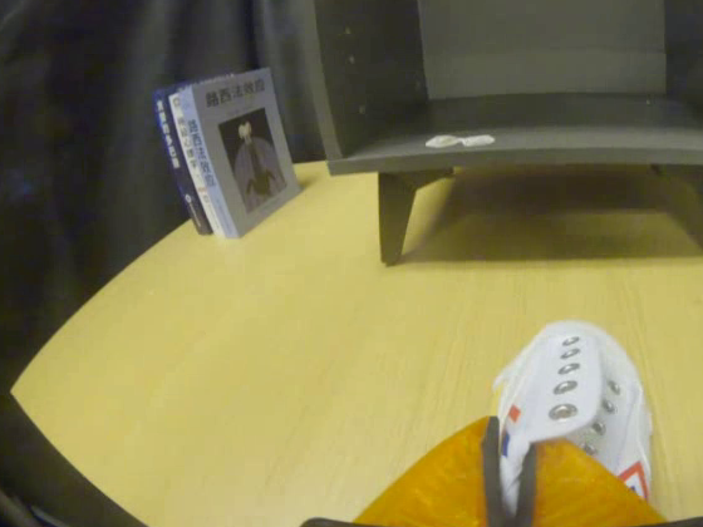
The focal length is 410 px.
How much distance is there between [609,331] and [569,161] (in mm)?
148

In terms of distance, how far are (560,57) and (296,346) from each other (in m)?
0.496

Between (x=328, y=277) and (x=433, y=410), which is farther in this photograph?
(x=328, y=277)

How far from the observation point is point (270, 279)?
1.513ft

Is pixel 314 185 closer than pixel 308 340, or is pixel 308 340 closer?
pixel 308 340

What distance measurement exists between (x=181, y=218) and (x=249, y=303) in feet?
1.501

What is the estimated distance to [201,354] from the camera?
0.381 m

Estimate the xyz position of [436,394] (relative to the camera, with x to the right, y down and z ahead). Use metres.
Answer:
(0.051, 0.100, 0.257)

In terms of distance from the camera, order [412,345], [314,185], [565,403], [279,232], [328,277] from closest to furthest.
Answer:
[565,403]
[412,345]
[328,277]
[279,232]
[314,185]

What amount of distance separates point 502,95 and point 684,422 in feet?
1.567

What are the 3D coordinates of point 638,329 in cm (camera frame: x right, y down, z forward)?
(19.8, 5.6, 23.5)

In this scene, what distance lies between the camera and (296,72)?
0.814 m

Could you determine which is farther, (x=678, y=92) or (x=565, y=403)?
(x=678, y=92)

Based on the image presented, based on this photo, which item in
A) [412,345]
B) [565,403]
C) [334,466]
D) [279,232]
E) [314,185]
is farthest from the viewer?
[314,185]

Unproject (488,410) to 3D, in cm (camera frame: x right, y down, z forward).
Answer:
(7.9, 10.7, 23.2)

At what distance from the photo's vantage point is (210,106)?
50.8 centimetres

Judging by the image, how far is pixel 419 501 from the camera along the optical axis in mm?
94

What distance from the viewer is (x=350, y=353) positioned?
319mm

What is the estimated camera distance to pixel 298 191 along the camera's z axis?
0.685m

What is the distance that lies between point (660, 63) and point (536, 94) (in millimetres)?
181

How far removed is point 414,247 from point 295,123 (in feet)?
1.956

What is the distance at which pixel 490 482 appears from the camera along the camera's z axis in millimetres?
98

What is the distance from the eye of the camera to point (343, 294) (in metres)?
0.389
